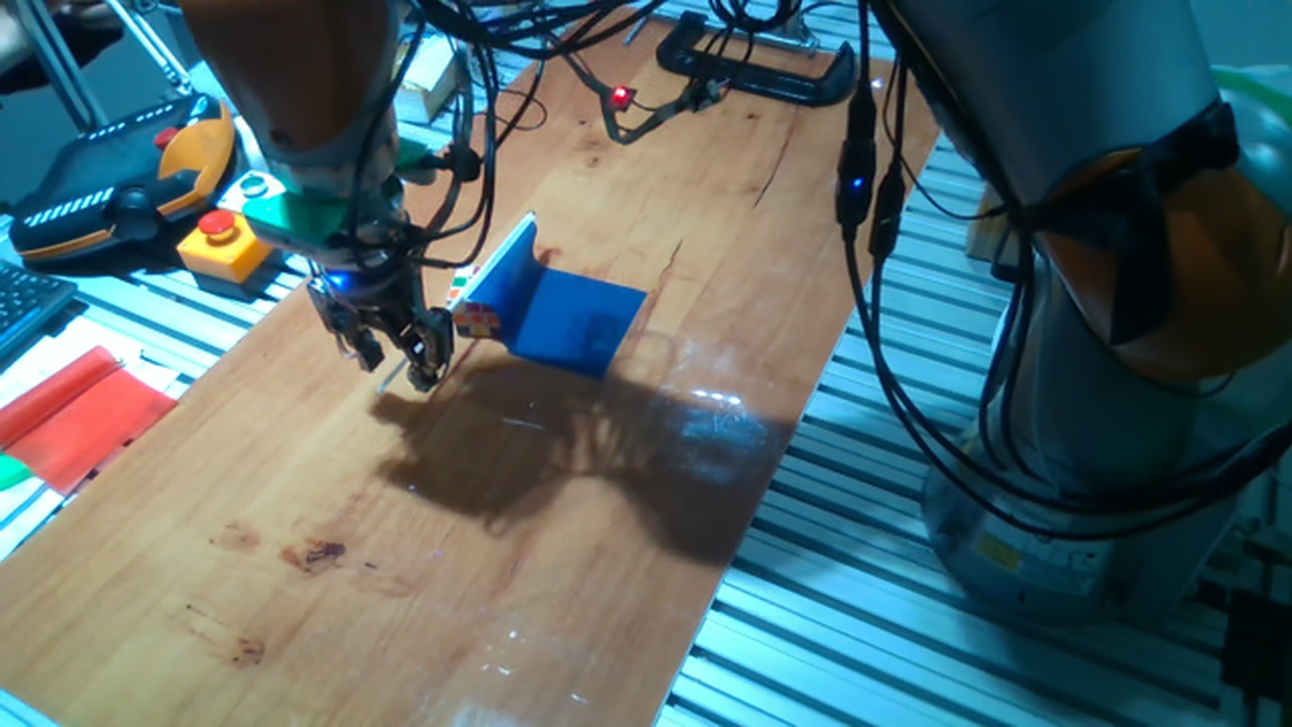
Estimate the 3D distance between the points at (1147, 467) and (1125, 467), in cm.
1.5
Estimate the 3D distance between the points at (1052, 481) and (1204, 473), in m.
0.105
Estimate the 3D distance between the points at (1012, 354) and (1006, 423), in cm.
5.3
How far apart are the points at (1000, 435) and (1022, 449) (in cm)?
2.3
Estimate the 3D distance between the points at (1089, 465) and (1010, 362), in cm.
9.5
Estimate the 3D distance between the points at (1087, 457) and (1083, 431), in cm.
1.9
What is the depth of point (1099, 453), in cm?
65.4
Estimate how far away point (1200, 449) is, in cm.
65.4
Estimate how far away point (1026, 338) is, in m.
0.697
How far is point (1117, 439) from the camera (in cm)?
65.1
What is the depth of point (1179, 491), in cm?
66.4
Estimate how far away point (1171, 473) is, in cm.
65.2
